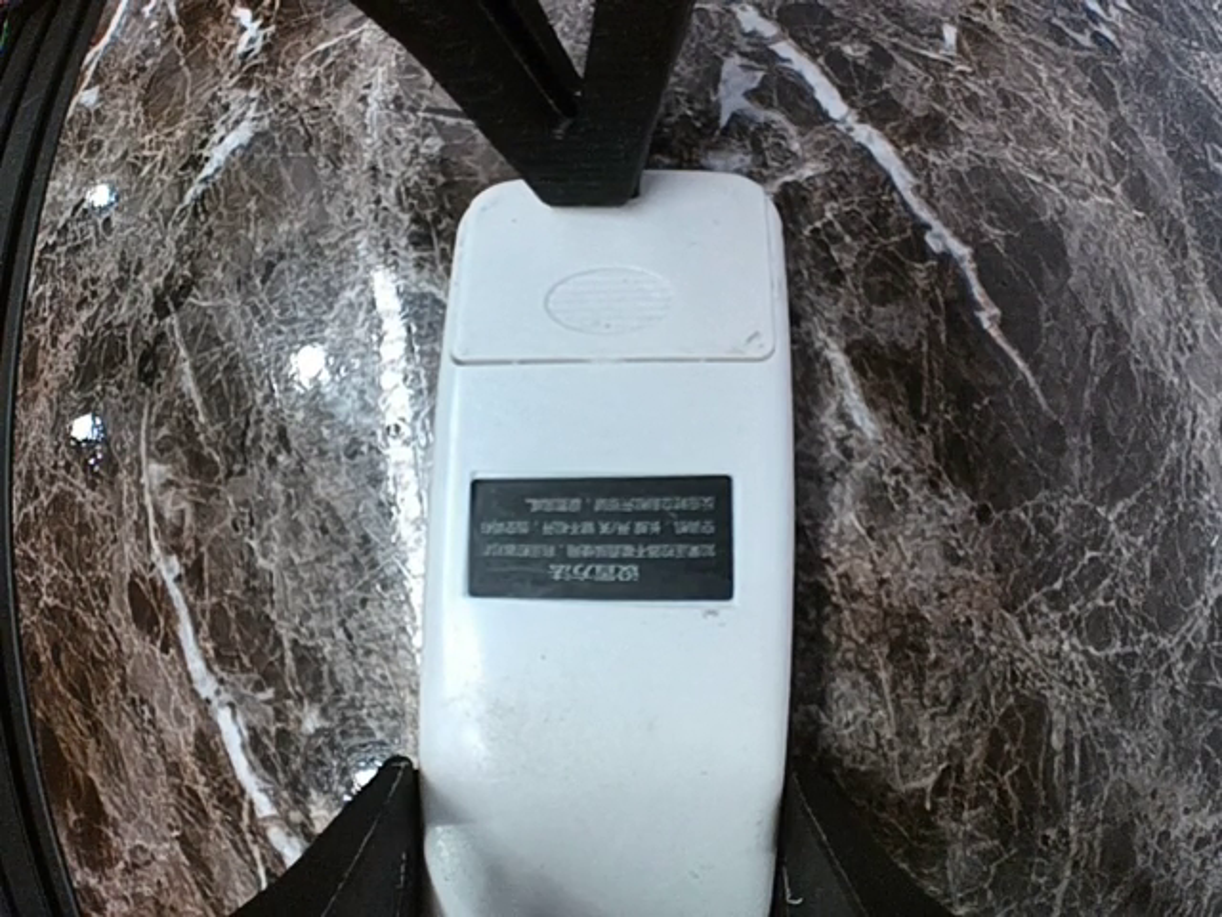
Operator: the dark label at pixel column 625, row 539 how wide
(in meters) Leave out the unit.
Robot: 0.016
